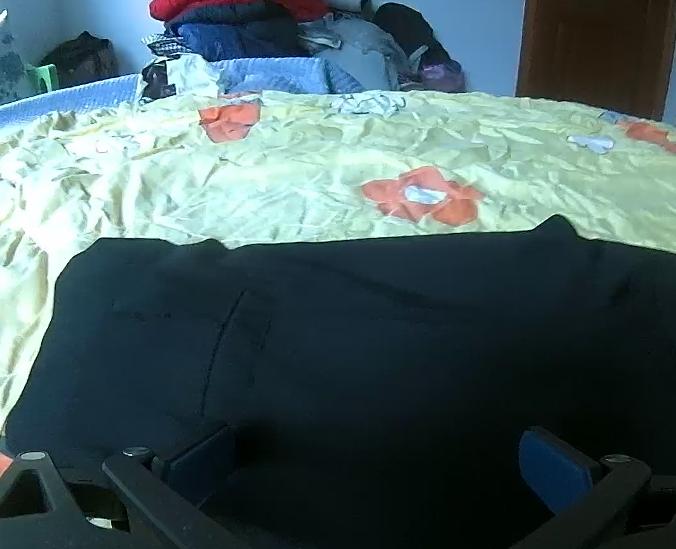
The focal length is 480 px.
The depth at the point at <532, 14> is 6.7 feet.
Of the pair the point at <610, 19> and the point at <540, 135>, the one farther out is the point at <610, 19>.
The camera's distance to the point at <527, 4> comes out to 6.8 feet.
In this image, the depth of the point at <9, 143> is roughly 1.9 feet.
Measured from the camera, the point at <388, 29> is 6.9 feet away.
